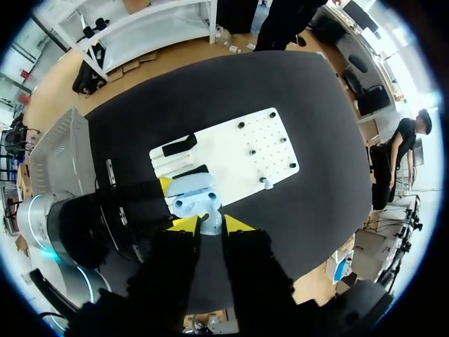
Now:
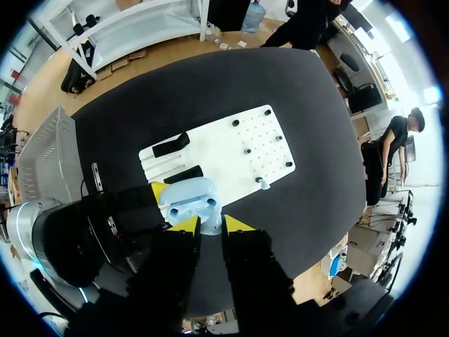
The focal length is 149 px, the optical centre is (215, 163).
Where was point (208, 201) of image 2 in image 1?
[209, 195]
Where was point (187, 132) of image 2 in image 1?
[195, 133]
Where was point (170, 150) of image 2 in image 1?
[179, 150]
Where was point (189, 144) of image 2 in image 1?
[197, 145]
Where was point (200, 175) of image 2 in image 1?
[206, 172]
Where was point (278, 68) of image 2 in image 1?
[284, 71]
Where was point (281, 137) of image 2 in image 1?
[286, 139]
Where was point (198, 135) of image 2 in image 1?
[205, 136]
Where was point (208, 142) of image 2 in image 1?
[214, 143]
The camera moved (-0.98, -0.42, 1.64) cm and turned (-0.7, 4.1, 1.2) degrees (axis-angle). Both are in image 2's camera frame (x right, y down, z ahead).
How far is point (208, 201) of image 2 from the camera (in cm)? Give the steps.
In image 1: (209, 195)
Lens distortion: small
Corrected for the turn = (209, 195) rotated by (0.7, -4.1, -1.2) degrees = (199, 193)
Parallax in x = 199 - 208 = -9 px, too small to triangulate
Estimated depth ~ 11.2 cm
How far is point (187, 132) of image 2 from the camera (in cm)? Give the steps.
In image 1: (195, 133)
Lens distortion: small
Corrected for the turn = (195, 133) rotated by (0.7, -4.1, -1.2) degrees = (183, 131)
Parallax in x = 183 - 187 = -4 px, too small to triangulate
Estimated depth ~ 27.4 cm
